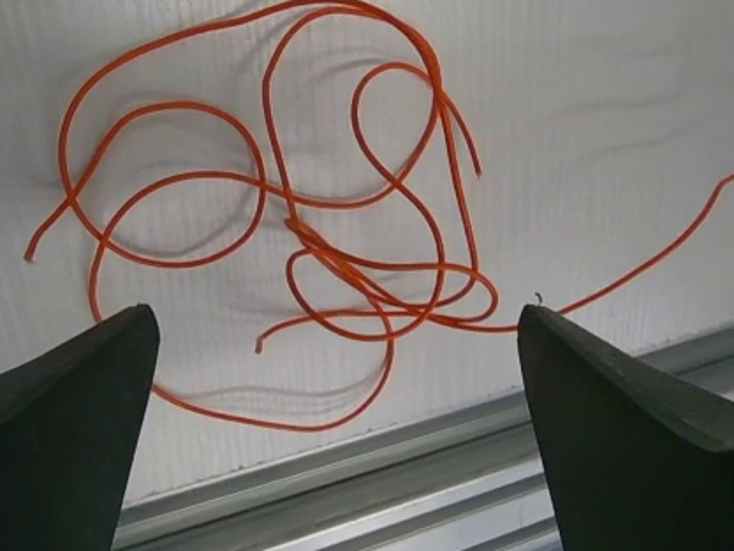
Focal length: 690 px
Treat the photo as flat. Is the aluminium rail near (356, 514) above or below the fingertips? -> Below.
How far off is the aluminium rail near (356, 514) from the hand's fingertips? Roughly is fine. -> About 6 in.
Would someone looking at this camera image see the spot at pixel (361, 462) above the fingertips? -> No.
